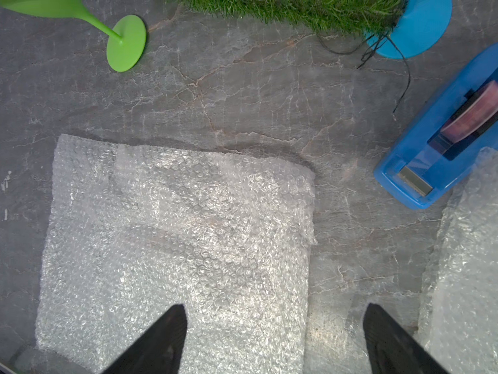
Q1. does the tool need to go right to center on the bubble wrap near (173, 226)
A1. no

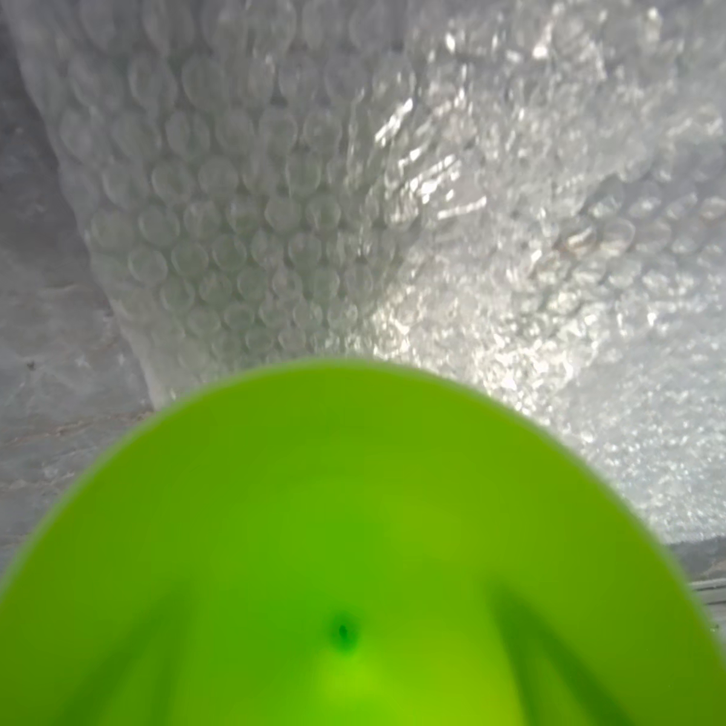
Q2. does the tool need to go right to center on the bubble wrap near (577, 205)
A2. yes

